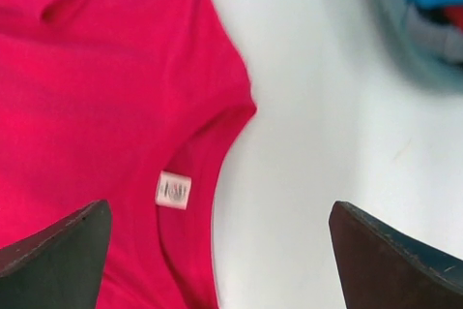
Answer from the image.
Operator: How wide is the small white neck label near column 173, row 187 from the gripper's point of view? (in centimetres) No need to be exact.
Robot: Around 3 centimetres
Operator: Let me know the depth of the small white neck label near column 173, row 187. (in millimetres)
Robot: Around 339 millimetres
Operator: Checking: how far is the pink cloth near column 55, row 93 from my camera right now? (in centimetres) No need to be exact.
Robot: Around 35 centimetres
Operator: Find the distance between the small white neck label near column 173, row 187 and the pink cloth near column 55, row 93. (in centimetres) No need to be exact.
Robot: Around 14 centimetres
